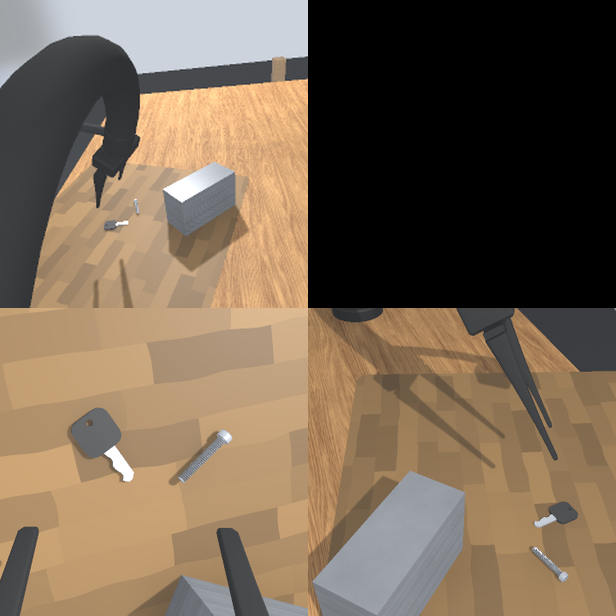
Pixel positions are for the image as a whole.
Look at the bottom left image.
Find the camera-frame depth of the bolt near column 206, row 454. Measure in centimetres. 23.0cm
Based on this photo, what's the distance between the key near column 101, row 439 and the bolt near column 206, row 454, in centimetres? 6.9cm
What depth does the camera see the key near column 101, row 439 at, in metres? 0.210m
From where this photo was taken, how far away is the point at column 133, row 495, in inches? 8.9in
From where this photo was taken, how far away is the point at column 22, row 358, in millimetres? 189mm
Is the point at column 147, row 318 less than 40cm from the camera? yes
